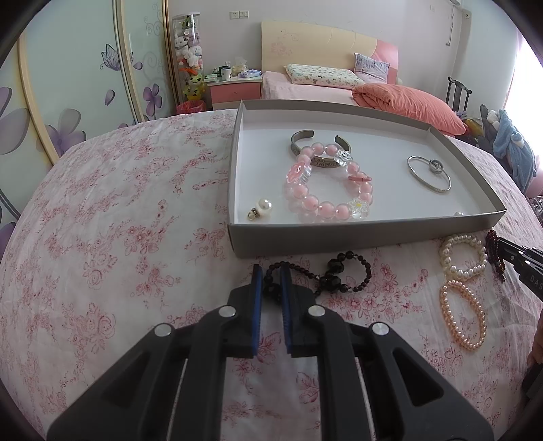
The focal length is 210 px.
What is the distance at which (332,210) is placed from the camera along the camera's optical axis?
0.152 metres

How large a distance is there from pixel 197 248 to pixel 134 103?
4.846 feet

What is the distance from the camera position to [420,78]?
5.427 feet

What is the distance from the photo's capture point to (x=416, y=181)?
7.82 inches

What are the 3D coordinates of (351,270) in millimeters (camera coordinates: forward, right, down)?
(134, 56, 34)

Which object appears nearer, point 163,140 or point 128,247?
point 128,247

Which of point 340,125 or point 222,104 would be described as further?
point 222,104

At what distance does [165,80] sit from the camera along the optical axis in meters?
1.431

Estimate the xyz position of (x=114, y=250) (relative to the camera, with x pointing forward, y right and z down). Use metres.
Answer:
(0.136, -0.129, 0.024)

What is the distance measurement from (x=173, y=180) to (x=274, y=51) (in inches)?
79.71

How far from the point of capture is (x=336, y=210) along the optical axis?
0.500 feet

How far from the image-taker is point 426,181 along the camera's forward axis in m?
0.201

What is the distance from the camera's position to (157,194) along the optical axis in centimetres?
17.6

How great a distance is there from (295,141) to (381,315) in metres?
0.198

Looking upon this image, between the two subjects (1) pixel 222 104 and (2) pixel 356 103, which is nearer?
(2) pixel 356 103

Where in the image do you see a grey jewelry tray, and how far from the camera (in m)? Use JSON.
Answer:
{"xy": [356, 234], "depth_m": 0.123}

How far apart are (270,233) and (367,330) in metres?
0.072

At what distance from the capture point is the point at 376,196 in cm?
17.9

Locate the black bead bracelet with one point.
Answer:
[343,275]
